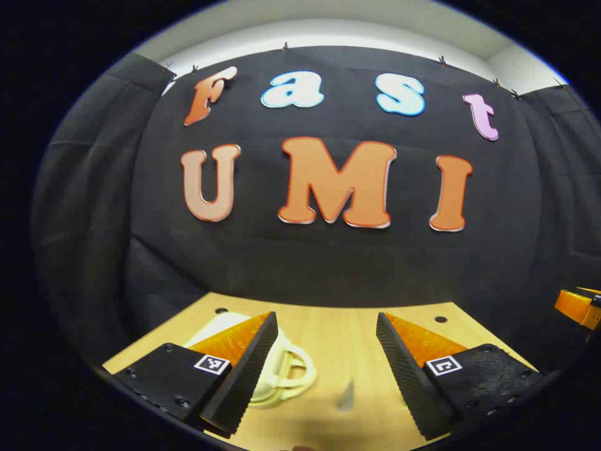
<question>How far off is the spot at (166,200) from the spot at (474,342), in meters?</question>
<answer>~1.294 meters</answer>
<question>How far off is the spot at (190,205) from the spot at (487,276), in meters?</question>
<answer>~1.253 meters</answer>
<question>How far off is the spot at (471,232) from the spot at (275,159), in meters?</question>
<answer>~0.738 meters</answer>
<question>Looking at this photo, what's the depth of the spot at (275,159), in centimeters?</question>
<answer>~64.0 centimeters</answer>
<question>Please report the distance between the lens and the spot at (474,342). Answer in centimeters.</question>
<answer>~30.9 centimeters</answer>
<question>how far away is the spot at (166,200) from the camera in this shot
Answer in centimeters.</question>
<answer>~75.5 centimeters</answer>
